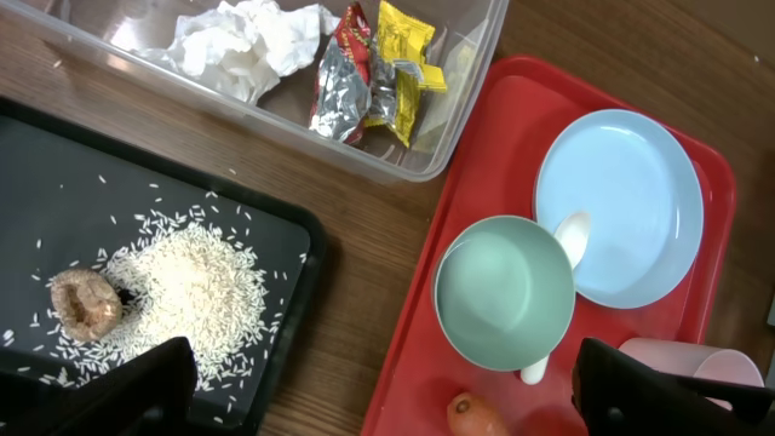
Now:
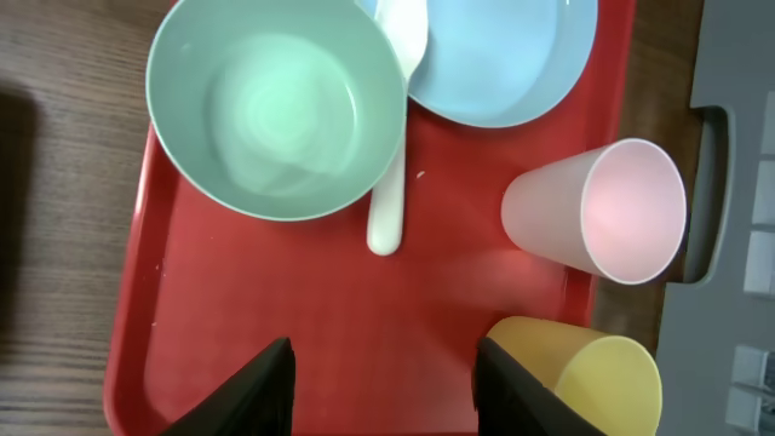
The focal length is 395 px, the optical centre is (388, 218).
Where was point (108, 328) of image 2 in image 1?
[341, 399]
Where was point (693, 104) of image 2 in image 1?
[769, 321]
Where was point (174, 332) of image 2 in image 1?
[379, 412]
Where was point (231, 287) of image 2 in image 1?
[419, 390]
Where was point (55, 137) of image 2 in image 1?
[347, 273]
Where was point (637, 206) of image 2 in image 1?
hidden
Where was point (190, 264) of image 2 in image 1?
[399, 369]
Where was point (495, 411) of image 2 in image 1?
on the gripper
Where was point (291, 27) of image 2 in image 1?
[500, 232]
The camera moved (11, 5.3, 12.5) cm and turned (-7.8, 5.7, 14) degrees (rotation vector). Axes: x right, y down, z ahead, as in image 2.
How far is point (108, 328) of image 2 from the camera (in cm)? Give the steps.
Same point in image 1: (341, 399)
Lens distortion: small
Corrected for the turn = (341, 399) rotated by (7.8, -5.7, -14) degrees = (342, 350)
Parallax in x = 342 - 108 = 234 px
Pixels from centre = 342 - 388 = -46 px
Depth = (focal length * move right - pixels from centre * move ahead) / parallax = (395 * 11 - (-46) * 12.5) / 234 = (4345 - (-575)) / 234 = 4920 / 234 = 21.0 cm
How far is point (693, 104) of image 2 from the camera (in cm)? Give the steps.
Same point in image 1: (769, 321)
Lens distortion: small
Corrected for the turn = (769, 321) rotated by (7.8, -5.7, -14) degrees = (702, 179)
Parallax in y = 179 - 104 = 75 px
Pixels from centre = 179 - 218 = -39 px
Depth = (focal length * move down - pixels from centre * move ahead) / parallax = (395 * 5.3 - (-39) * 12.5) / 75 = (2093.5 - (-487.5)) / 75 = 2581 / 75 = 34.4 cm
